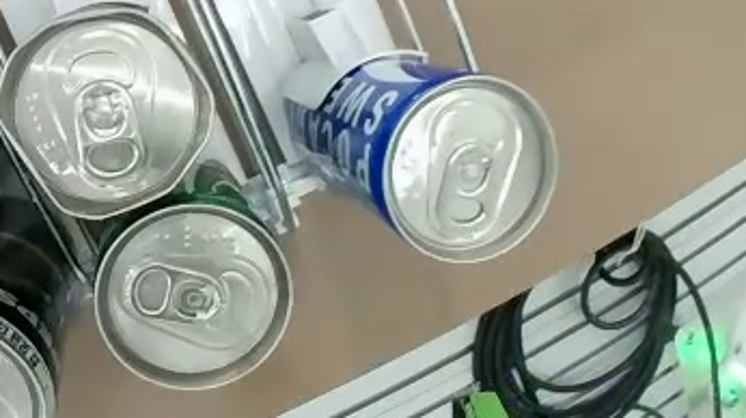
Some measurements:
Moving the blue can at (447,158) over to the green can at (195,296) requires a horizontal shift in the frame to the left.
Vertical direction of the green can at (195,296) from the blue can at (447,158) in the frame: down
